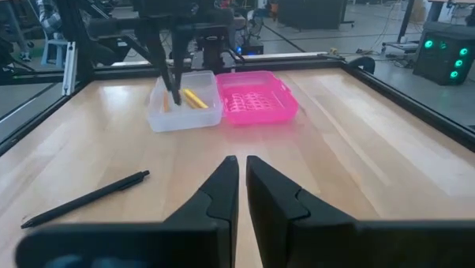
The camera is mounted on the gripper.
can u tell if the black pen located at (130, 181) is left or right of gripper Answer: Left
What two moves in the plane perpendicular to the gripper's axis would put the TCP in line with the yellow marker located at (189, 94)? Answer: 7.8 cm left; 7.1 cm down
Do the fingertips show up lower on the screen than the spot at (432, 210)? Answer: No
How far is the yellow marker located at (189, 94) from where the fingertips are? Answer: 43.0 cm
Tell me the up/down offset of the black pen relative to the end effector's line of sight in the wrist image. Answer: 12.0 cm down
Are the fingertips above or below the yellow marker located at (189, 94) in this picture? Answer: Below
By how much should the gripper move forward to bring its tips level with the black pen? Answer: 17.1 cm
